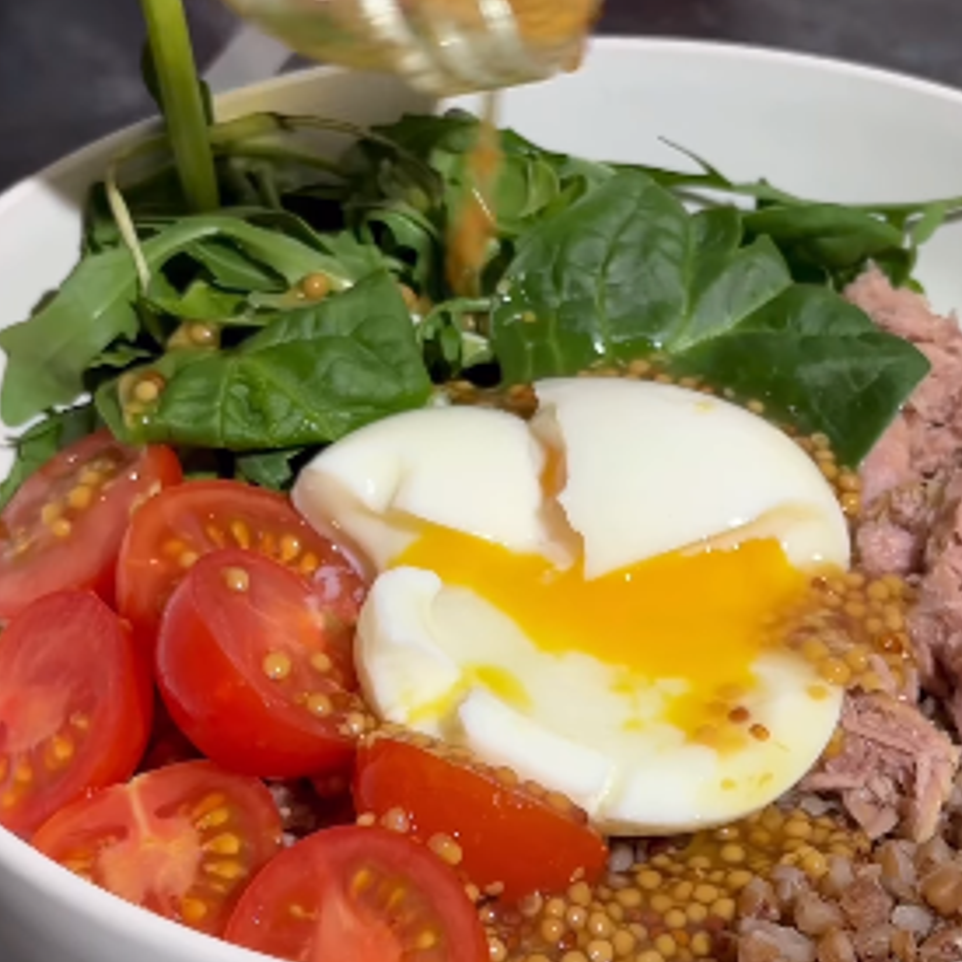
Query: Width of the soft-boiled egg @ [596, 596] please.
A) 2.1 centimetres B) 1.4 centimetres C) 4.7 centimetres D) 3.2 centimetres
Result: C
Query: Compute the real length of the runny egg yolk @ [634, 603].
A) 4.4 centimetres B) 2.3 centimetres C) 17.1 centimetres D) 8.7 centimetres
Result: A
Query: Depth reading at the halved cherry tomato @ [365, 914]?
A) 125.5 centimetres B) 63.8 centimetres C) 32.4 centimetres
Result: C
